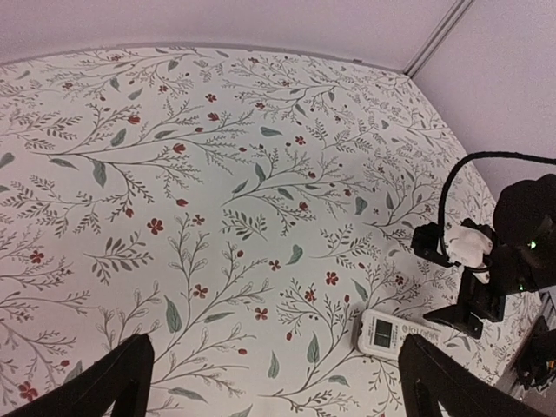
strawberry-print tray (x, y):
No strawberry-print tray in this image
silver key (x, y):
No silver key in view
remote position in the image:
(x=382, y=335)
